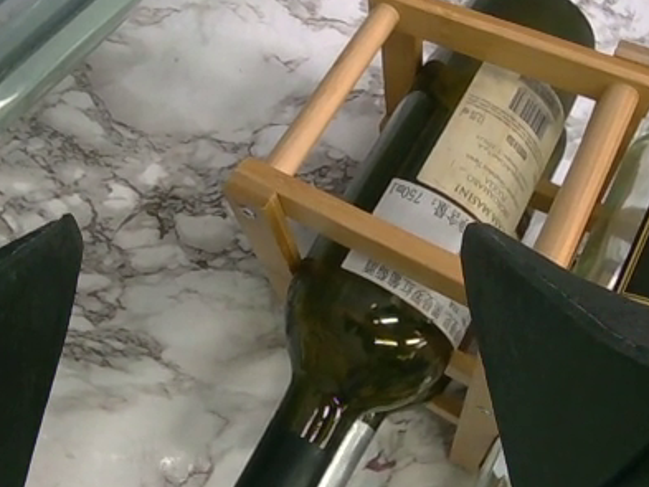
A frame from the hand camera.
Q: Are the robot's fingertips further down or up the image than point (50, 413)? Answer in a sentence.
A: The robot's fingertips are further up in the image.
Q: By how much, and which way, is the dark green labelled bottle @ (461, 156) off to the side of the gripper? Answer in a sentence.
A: It comes to 2.9 inches right.
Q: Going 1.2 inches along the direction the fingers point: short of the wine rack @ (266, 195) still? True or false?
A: True
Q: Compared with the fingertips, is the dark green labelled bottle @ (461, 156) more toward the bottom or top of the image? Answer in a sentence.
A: The dark green labelled bottle @ (461, 156) is closer to the top edge than the fingertips.
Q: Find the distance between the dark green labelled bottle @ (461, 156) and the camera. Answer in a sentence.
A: The camera is 10.6 inches from the dark green labelled bottle @ (461, 156).
